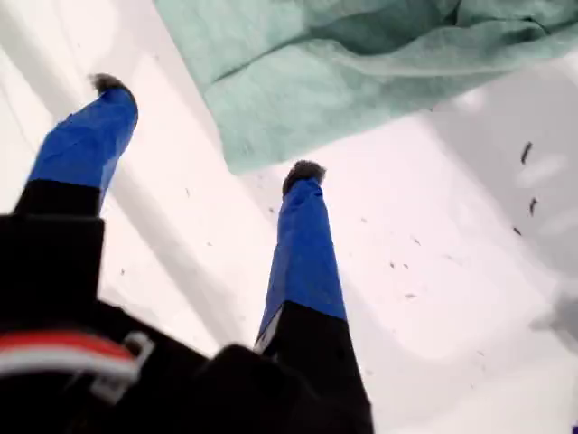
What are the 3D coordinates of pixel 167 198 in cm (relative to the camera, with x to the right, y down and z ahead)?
(-10.6, -1.7, 39.5)

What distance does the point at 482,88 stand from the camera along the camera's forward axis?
22.5cm

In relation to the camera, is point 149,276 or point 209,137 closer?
point 209,137

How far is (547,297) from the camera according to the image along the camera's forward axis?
0.858 feet

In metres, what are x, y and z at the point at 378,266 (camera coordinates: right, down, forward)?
(0.065, 0.035, 0.311)

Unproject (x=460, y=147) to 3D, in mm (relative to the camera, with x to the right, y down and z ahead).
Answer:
(95, -38, 243)

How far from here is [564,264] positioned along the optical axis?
248mm

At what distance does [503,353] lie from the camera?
0.965 ft

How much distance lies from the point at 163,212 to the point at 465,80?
279 mm

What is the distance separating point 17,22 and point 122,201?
7.02 inches

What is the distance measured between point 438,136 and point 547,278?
0.344 feet

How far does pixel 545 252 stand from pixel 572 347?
0.221ft

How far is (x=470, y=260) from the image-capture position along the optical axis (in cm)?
27.4

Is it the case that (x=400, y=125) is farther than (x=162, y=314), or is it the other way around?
(x=162, y=314)

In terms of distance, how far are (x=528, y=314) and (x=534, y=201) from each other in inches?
3.02

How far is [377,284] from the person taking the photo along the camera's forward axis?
31.9 cm

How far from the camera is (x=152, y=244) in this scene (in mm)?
440

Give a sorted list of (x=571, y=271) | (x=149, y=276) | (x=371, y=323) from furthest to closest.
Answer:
(x=149, y=276) > (x=371, y=323) > (x=571, y=271)

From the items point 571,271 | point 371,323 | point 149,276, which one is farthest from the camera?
point 149,276

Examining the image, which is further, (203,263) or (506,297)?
(203,263)

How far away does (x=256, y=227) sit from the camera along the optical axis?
354mm

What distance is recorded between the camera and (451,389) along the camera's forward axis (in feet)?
1.08

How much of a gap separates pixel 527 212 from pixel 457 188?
0.126 ft
